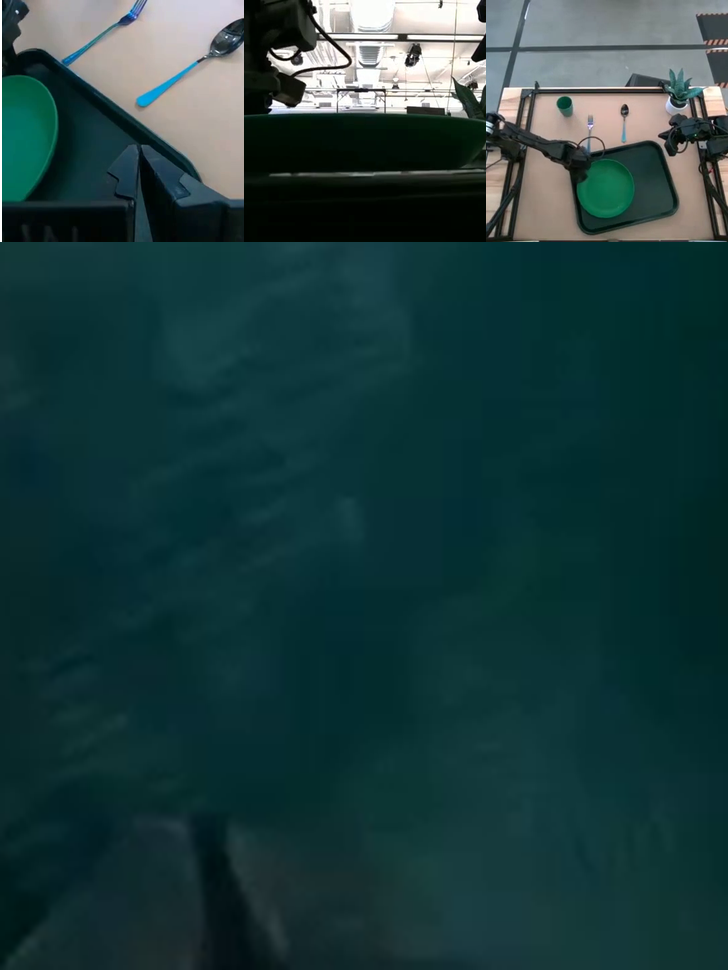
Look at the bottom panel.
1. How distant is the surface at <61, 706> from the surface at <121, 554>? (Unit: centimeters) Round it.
Roughly 1 cm
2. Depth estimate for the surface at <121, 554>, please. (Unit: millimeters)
Roughly 107 mm
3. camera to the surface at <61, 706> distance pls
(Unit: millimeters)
Roughly 108 mm
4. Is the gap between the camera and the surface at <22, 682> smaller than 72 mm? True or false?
False
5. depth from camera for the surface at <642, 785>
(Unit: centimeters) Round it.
Roughly 12 cm
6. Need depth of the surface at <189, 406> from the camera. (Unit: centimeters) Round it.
Roughly 11 cm
